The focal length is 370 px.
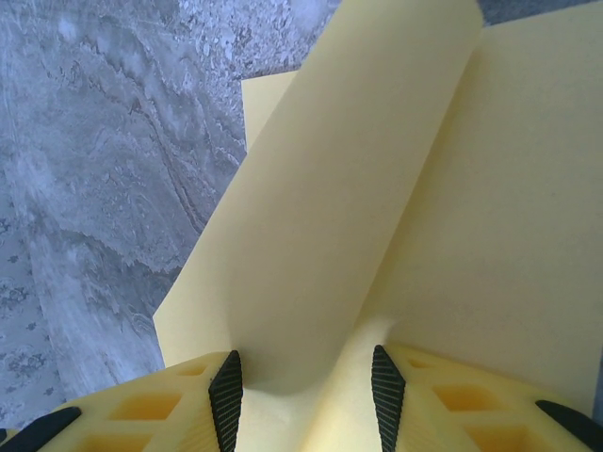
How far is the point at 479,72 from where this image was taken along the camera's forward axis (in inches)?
2.59

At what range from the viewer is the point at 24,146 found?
1.289 feet

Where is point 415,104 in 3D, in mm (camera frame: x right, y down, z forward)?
(21, -23, 70)

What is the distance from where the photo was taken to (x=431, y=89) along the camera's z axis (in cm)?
6.8

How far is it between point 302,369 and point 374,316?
0.93 inches

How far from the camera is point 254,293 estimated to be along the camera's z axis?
0.301 feet

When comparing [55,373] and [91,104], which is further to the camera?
[55,373]

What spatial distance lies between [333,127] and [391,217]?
2.3 cm

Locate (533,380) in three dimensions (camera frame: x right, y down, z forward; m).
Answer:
(0.044, 0.030, 0.070)

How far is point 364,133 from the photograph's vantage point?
0.073m

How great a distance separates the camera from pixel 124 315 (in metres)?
0.254

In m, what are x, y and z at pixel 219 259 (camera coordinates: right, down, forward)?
(-0.021, 0.008, 0.094)

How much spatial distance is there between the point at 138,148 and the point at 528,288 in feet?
0.566

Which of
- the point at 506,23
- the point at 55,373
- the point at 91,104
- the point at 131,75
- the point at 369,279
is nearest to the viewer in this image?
the point at 506,23

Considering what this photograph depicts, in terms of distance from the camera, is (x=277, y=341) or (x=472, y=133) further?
(x=277, y=341)

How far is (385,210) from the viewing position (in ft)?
0.257

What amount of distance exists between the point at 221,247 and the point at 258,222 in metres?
0.013

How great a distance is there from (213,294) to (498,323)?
0.220 feet

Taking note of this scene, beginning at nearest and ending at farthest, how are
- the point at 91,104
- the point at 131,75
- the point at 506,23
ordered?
the point at 506,23 → the point at 131,75 → the point at 91,104

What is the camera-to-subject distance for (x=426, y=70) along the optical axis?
0.067 metres

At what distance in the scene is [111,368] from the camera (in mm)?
314

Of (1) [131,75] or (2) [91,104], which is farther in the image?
(2) [91,104]

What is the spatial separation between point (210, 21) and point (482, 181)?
0.099 m
